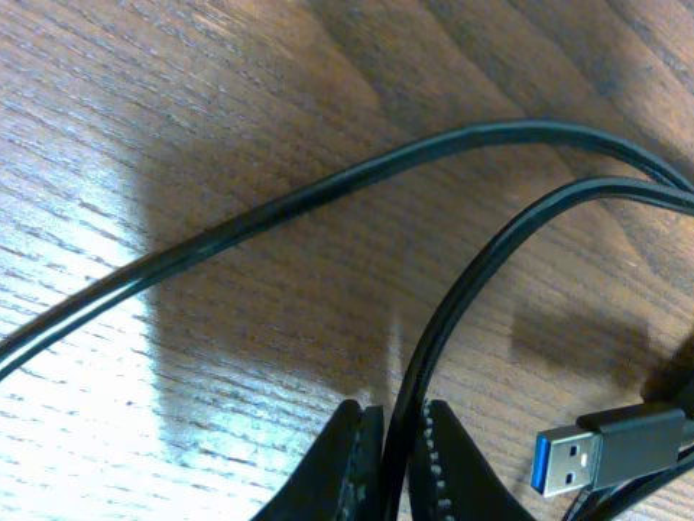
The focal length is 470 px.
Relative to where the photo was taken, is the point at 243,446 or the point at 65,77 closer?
the point at 65,77

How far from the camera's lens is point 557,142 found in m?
0.098

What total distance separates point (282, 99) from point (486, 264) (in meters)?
0.053

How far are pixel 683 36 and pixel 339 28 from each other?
7.6 centimetres

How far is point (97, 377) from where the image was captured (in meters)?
0.096

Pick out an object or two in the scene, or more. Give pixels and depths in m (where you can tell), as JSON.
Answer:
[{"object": "black cable", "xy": [509, 130]}, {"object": "black plug", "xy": [629, 437], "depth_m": 0.092}, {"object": "thin black cord", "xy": [292, 200]}]

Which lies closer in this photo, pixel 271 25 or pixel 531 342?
pixel 271 25

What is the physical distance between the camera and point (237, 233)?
91 mm

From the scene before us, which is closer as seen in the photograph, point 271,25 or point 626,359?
point 271,25

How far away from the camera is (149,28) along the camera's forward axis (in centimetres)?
8.2

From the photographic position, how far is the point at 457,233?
100mm

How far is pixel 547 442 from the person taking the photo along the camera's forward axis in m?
0.087

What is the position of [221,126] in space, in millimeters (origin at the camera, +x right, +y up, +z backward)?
(-22, 24, -88)

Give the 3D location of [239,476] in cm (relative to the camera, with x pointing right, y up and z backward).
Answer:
(-2.4, -4.8, -10.7)

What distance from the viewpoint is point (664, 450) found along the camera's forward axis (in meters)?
0.096

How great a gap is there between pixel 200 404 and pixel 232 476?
0.019m

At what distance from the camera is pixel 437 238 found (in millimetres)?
99
